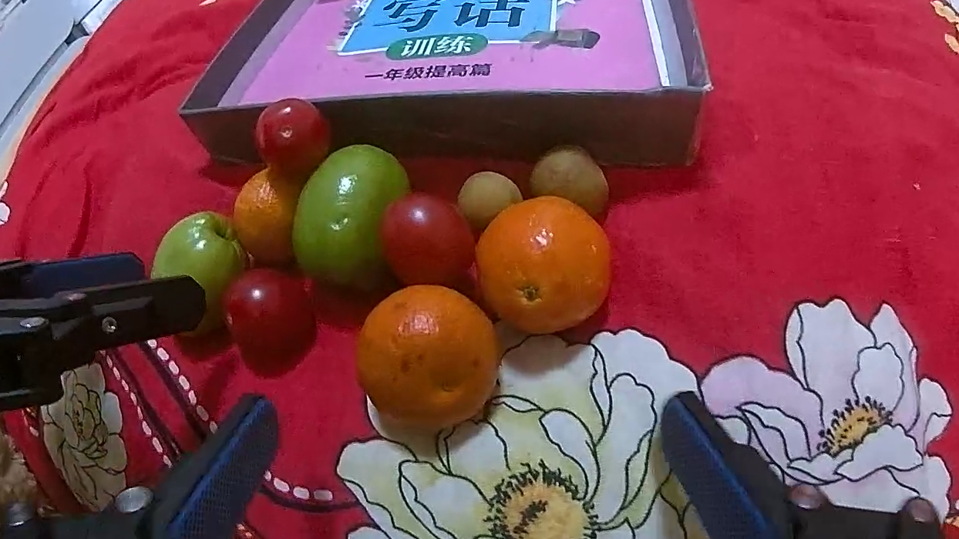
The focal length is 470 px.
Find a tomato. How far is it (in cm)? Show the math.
Location: (427, 238)
Opposite edges: (381, 239), (474, 239)
Size in the image = 474 − 381 = 93 px
Physical size ≈ 2.8 cm
Depth = focal length × physical size / size in the image = 470 × 2.8 / 93 = 14.2 cm
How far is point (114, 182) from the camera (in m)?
0.224
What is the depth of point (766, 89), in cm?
16.5
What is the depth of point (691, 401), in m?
0.100
